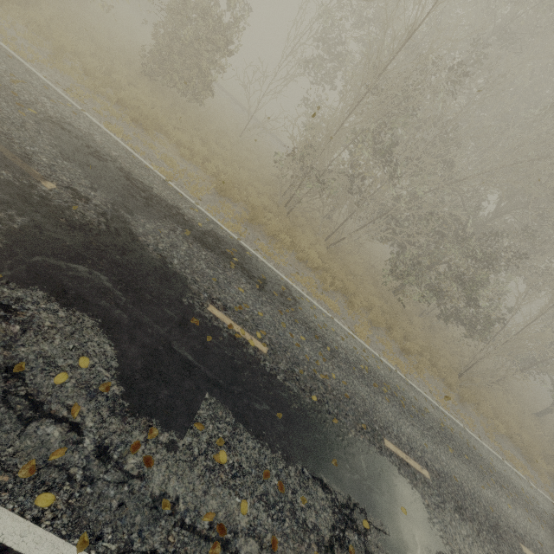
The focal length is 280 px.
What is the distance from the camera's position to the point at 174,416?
3.70m

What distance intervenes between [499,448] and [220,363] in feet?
45.2

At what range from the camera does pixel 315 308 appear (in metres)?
8.84

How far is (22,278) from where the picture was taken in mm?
3607

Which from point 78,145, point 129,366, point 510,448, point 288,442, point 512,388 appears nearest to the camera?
point 129,366

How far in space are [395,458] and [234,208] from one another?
29.9 ft

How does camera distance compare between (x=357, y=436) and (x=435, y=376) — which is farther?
(x=435, y=376)

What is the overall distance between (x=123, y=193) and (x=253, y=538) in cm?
662

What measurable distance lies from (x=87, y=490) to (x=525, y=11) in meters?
18.0

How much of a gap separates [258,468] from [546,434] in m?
25.5

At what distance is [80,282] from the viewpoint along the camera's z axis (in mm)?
4086

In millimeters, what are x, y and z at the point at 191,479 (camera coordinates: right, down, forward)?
(-1030, 2453, 3348)

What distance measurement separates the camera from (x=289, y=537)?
363cm

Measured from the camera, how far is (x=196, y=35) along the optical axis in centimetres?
1211

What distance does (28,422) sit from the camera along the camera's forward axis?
277 centimetres

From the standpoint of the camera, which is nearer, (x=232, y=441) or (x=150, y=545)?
(x=150, y=545)

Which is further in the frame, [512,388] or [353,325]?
[512,388]

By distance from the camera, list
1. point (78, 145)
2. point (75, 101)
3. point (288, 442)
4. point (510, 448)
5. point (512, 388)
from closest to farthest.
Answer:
1. point (288, 442)
2. point (78, 145)
3. point (75, 101)
4. point (510, 448)
5. point (512, 388)

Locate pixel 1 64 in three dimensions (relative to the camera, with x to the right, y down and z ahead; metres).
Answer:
(-6.59, -5.08, 6.62)

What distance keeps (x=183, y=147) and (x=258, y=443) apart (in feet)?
36.1

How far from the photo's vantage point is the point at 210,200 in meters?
9.73

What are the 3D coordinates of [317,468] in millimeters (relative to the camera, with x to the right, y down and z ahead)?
(669, 3185, 4602)

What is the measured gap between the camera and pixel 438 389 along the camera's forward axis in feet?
38.9
